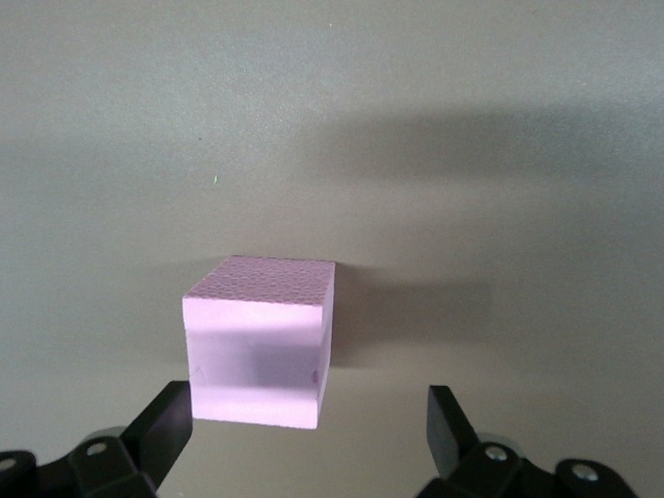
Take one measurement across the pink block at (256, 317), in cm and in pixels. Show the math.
Real size ≈ 8.1 cm
Opposite edges: (250, 422), (260, 259)
Size in the image = √((260 − 250)² + (422 − 259)²) = 163 px
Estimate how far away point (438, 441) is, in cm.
13.4
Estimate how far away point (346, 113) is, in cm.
19.9
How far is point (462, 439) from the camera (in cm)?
11.5
